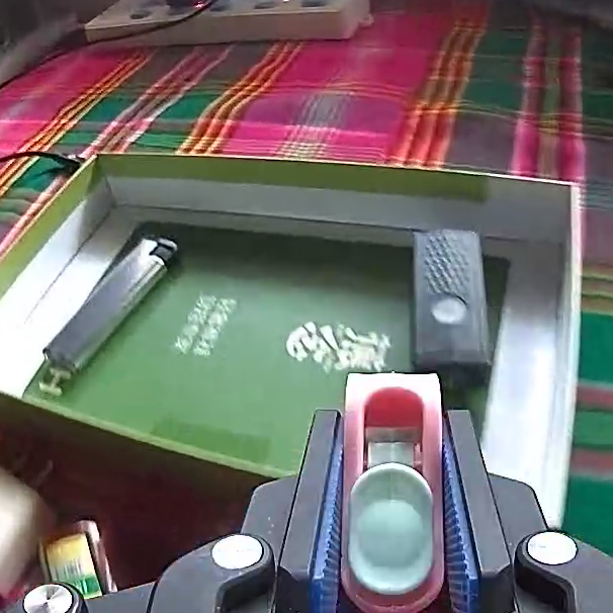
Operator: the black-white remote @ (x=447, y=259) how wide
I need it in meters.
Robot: 0.026
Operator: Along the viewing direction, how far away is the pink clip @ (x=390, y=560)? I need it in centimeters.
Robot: 9.8
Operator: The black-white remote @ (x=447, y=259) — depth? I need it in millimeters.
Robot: 238
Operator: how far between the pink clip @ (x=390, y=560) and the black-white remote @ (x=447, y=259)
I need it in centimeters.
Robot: 15.2
